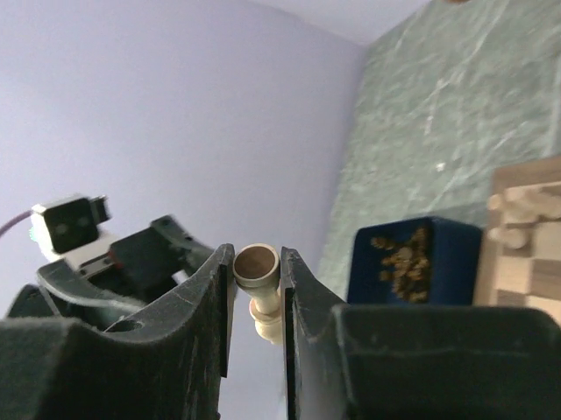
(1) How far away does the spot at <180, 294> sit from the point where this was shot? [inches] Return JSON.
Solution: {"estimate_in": 3.8}
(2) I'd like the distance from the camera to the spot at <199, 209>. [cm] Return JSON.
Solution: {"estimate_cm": 75.6}
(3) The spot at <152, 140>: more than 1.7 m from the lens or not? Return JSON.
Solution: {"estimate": false}
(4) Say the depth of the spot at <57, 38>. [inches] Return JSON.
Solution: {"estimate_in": 26.6}
